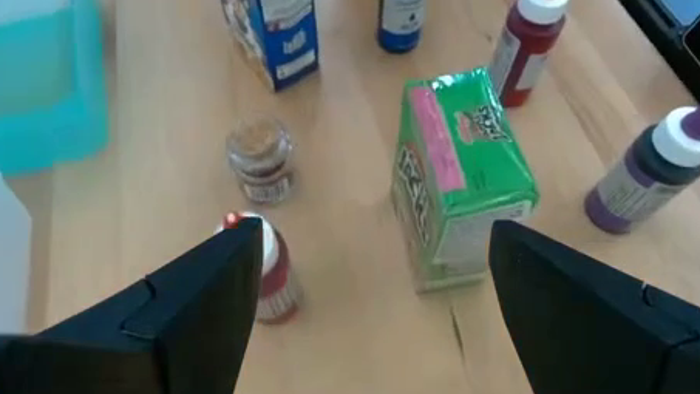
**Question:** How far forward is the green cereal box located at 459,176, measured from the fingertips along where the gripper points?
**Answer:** 9.2 cm.

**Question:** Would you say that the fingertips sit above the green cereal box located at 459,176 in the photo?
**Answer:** No.

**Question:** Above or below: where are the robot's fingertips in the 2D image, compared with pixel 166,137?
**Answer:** Below.

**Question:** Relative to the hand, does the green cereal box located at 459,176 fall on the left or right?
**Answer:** Right.

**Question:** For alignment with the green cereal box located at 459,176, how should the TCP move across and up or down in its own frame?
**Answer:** Right 4.3 cm; down 2.3 cm.

